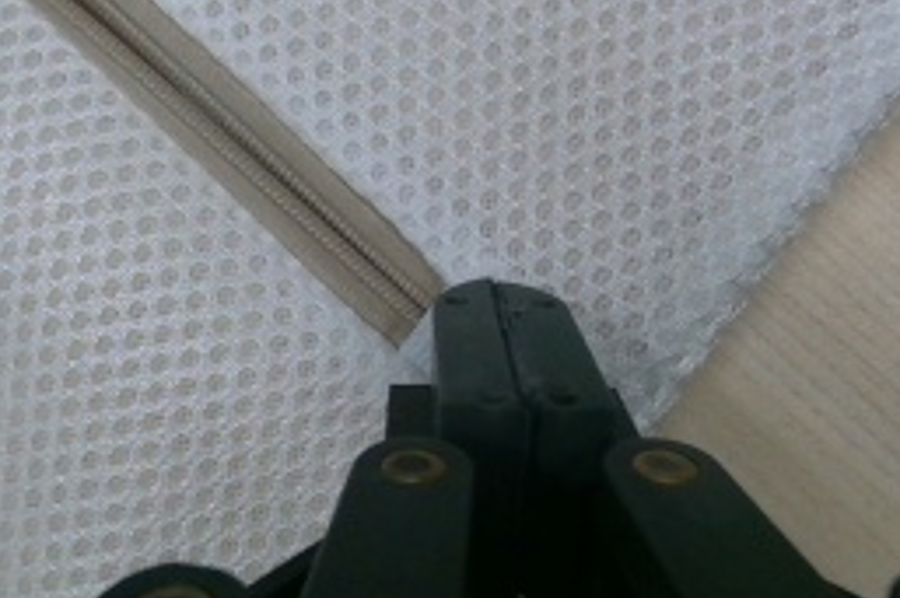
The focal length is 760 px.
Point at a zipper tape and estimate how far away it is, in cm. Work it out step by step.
Position in the image: (194, 99)
Edge pixels: (152, 112), (207, 53)
Span in pixels = √((207 − 152)² + (112 − 53)²) = 81 px
Actual span ≈ 1.3 cm
Distance = focal length × actual span ÷ span in pixels = 760 × 1.3 ÷ 81 = 12.2 cm
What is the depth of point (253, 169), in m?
0.12
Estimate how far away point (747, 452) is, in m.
0.11
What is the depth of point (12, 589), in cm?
12.6
